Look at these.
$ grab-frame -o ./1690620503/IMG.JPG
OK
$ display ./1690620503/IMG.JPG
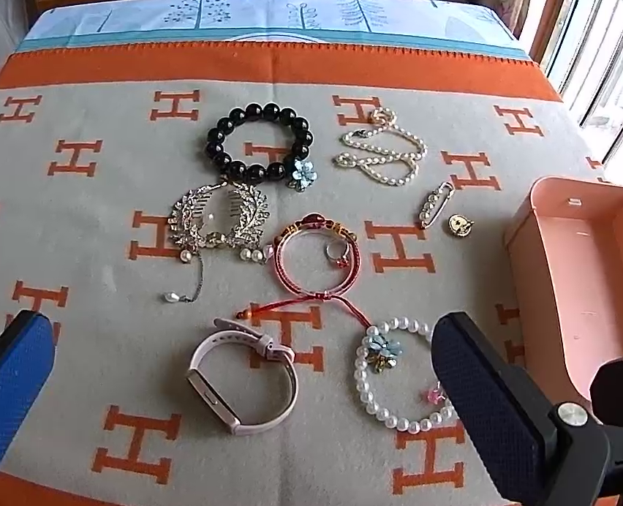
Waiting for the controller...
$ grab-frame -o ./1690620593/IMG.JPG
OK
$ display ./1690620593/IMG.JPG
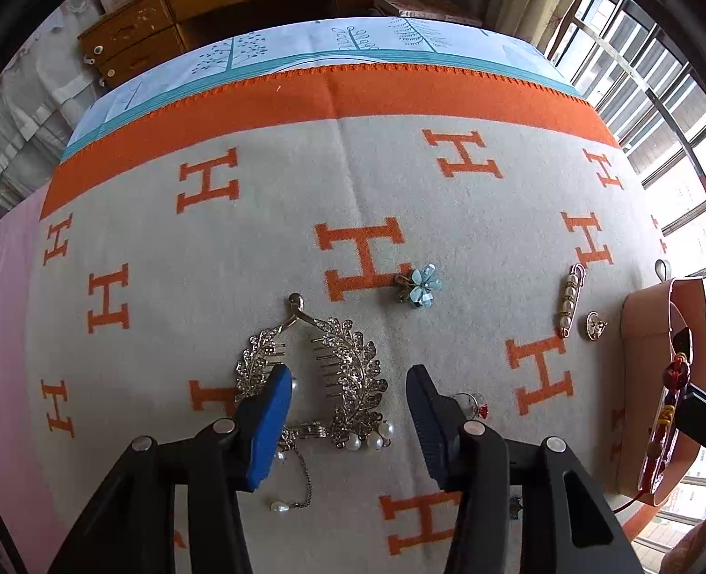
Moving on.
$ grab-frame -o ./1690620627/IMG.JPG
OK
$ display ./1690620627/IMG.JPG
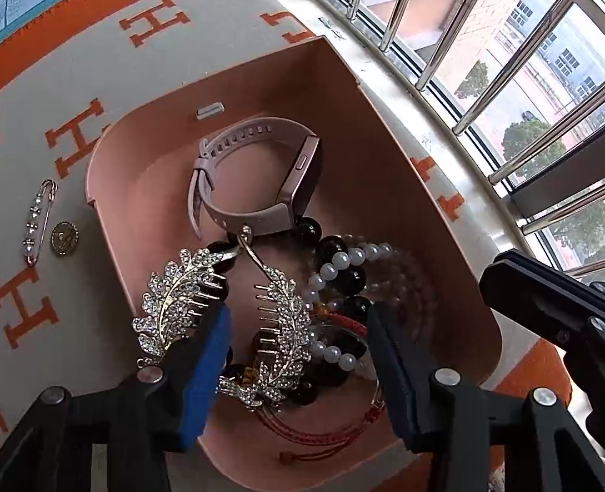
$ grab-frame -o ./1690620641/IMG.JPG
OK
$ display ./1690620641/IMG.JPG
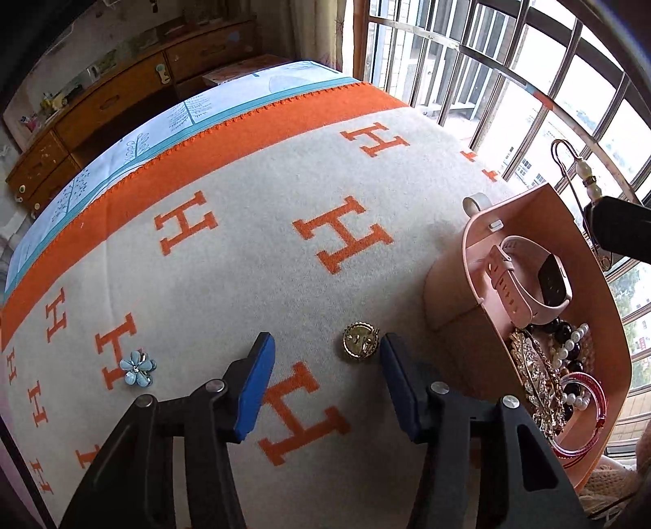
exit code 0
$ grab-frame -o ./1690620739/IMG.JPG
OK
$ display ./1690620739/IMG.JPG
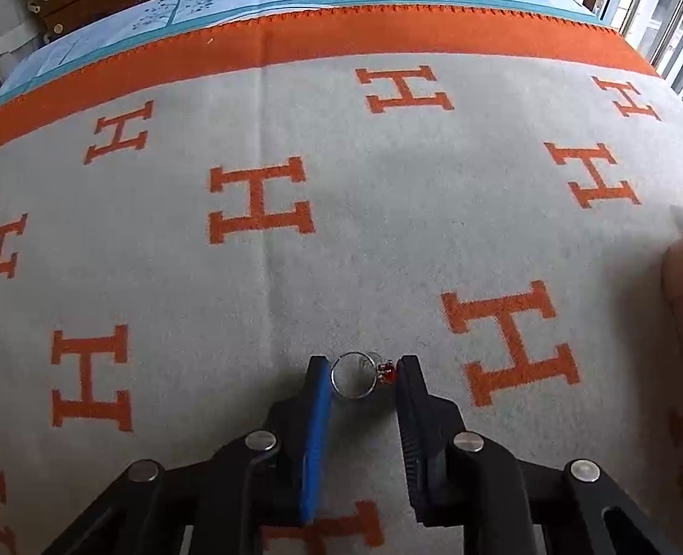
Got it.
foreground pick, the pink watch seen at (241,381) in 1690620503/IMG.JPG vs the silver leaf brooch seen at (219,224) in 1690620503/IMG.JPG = pink watch
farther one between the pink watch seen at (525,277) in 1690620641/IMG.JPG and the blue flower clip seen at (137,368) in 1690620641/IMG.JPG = pink watch
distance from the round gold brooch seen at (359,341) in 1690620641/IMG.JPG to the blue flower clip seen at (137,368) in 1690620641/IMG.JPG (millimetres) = 128
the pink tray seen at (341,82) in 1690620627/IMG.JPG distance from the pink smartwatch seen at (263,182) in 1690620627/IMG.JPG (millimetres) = 65
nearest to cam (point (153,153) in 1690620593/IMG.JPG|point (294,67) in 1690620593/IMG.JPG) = point (153,153) in 1690620593/IMG.JPG
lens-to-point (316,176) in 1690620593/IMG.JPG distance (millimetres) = 164
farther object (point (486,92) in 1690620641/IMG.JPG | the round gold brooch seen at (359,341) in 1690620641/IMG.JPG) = point (486,92) in 1690620641/IMG.JPG
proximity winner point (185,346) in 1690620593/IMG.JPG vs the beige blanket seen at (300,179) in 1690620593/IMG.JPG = point (185,346) in 1690620593/IMG.JPG
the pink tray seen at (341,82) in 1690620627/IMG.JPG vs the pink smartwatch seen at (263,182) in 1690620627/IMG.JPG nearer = pink tray
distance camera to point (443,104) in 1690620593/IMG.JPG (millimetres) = 187
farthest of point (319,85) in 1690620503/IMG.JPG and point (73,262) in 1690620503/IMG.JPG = point (319,85) in 1690620503/IMG.JPG
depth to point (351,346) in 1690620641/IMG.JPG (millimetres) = 124
